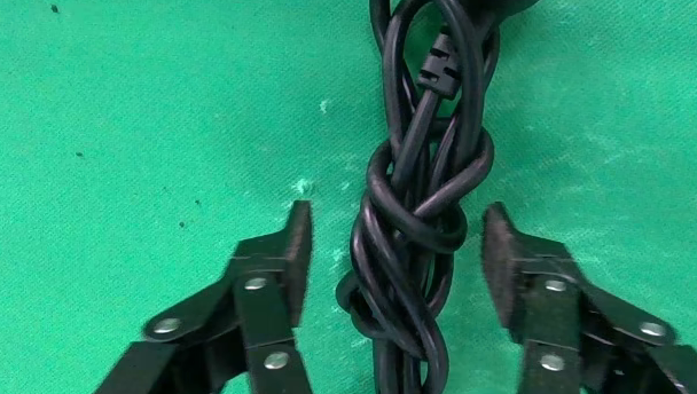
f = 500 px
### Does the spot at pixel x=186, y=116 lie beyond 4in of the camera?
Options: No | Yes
Yes

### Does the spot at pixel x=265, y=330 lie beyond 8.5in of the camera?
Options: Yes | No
No

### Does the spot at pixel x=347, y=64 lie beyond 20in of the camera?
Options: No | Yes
No

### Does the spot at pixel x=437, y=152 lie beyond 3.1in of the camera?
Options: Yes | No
Yes

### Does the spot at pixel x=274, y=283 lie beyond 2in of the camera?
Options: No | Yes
Yes

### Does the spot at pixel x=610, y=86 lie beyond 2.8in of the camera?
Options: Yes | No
Yes

